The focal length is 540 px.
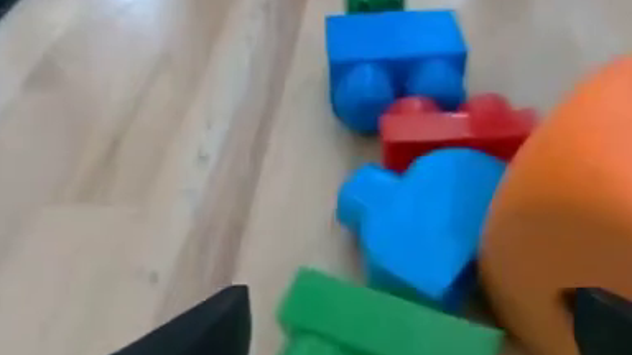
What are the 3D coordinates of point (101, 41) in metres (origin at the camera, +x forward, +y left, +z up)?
(0.321, 0.121, 0.076)

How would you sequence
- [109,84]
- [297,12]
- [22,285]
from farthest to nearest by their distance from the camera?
[297,12], [109,84], [22,285]

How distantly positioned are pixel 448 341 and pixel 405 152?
82mm

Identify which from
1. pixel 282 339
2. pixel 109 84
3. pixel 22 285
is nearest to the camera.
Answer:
pixel 282 339

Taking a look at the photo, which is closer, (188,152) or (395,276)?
(395,276)

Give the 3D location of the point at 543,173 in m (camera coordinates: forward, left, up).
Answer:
(0.128, -0.057, 0.001)

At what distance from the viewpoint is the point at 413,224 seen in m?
0.169

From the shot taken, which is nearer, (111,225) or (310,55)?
(111,225)

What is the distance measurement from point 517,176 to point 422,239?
0.132 feet

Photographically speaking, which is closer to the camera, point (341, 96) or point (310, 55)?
point (341, 96)

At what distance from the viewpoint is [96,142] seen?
25.9cm

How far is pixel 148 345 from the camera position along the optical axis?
7.8 cm

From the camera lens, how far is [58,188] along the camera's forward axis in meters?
0.239

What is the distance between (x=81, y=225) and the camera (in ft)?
0.731

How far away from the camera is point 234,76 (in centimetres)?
28.9

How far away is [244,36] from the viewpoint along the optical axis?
0.315m

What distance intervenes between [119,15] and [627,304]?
32.9cm

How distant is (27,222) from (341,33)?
157 mm

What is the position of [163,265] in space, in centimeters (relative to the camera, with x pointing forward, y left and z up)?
(20.5, 5.7, -3.4)

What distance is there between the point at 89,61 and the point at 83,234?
0.127m

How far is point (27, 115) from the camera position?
278 millimetres

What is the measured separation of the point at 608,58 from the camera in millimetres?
276

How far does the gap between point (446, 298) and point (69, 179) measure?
0.173 meters
